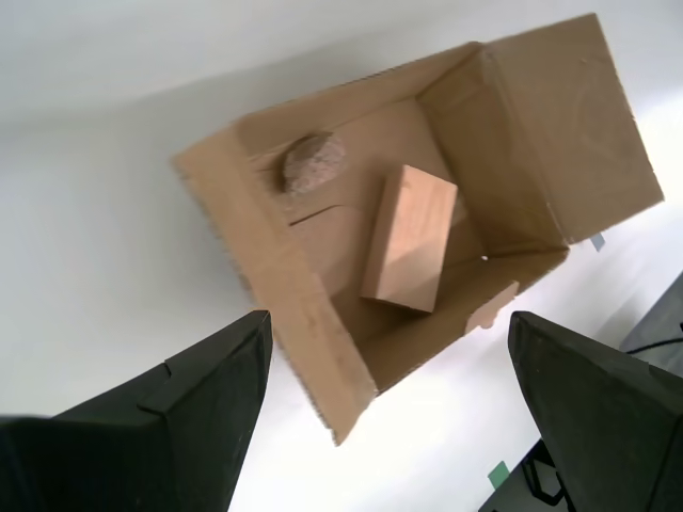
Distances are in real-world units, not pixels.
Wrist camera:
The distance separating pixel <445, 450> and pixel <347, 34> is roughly 42 cm.
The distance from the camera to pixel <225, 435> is 8 cm.
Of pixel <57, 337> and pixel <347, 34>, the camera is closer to pixel <57, 337>.
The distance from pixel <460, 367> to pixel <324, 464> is 17 cm.
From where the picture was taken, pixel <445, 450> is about 42 cm away.
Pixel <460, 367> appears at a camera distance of 43 cm.
